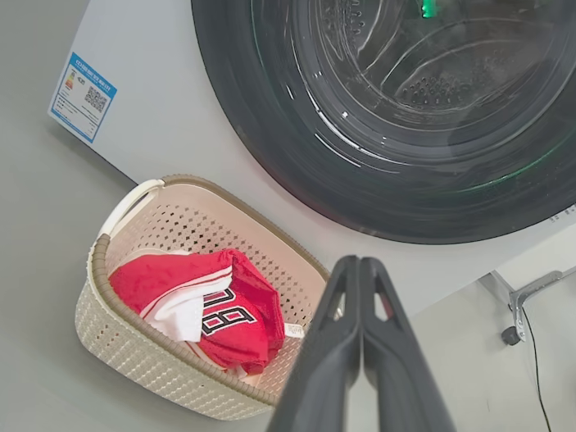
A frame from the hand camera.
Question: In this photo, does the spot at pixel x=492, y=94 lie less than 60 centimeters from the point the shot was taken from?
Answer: Yes.

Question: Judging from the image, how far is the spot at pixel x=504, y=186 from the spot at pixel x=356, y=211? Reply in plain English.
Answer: Around 16.8 centimeters.

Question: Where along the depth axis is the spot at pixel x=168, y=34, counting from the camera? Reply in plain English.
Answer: 47.1 centimeters or so.

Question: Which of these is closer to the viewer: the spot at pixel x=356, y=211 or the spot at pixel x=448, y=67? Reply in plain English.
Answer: The spot at pixel x=448, y=67 is nearer the lens.

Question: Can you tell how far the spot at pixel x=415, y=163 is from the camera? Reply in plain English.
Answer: About 44.0 centimeters from the camera.

